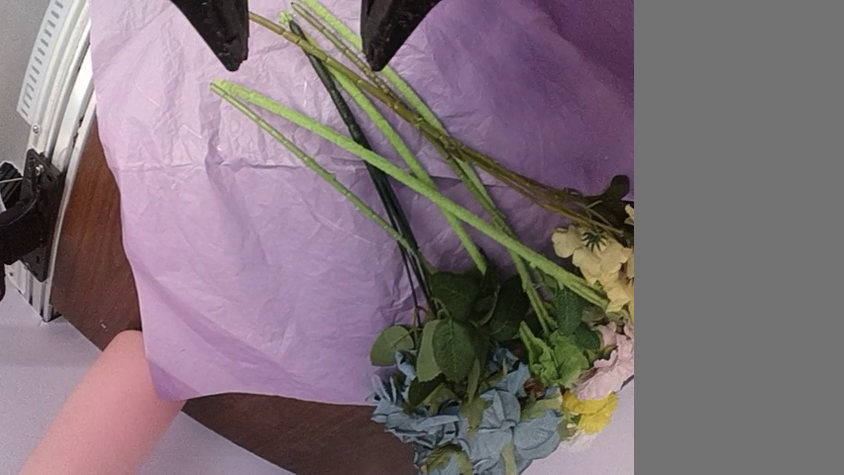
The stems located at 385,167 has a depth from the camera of 210 mm.
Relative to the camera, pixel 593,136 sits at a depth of 187 mm.
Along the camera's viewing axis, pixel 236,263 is 283 mm out.
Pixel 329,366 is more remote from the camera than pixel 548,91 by 140 mm.
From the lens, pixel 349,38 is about 199 mm away.
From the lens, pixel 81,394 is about 265 mm away.
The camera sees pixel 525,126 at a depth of 196 mm.
